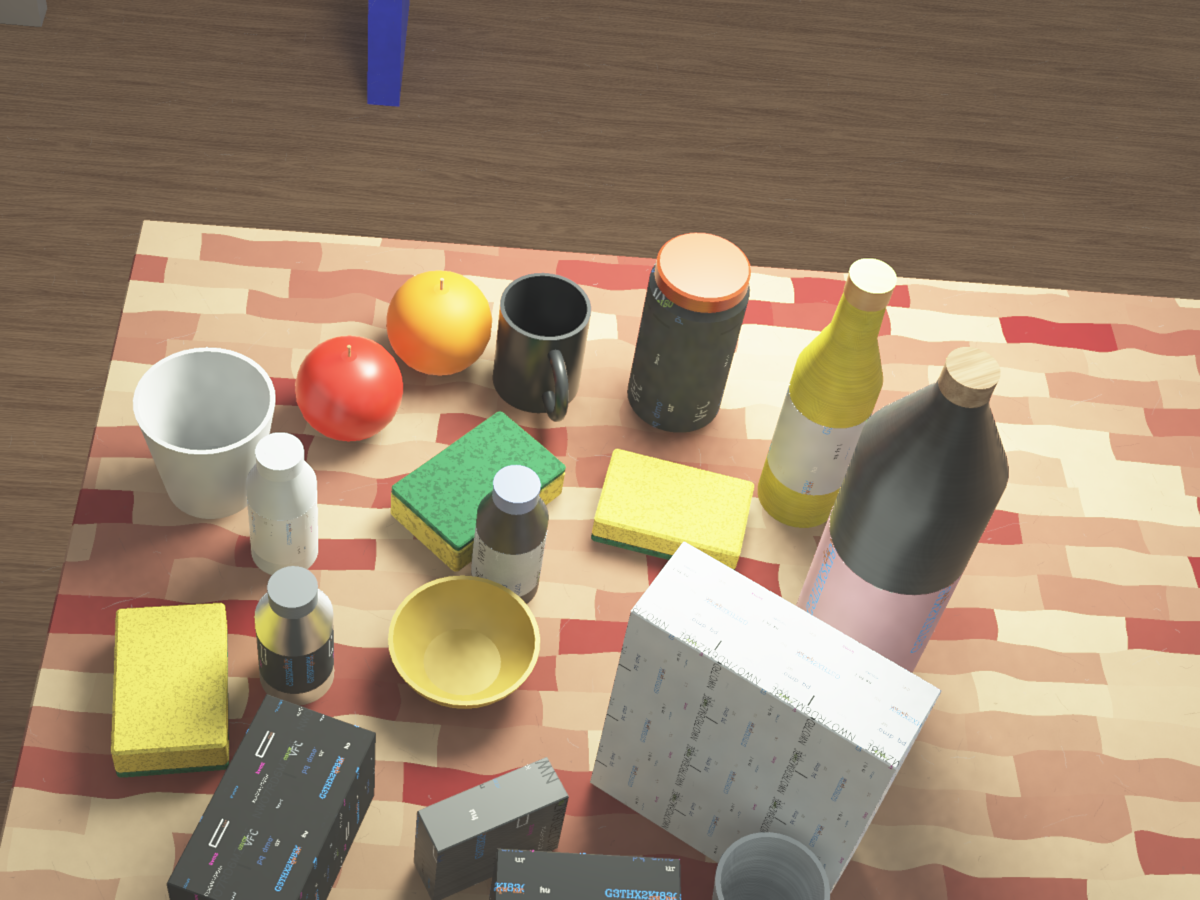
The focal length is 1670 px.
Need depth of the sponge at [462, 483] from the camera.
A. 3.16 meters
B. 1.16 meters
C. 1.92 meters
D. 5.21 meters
B.
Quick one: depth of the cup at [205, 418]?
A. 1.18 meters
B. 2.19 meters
A.
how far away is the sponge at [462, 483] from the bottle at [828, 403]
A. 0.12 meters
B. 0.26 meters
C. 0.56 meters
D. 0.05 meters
B.
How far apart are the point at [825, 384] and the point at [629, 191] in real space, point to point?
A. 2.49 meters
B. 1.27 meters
B.
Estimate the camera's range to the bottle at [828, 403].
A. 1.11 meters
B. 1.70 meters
A.
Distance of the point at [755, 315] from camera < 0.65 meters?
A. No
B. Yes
A.
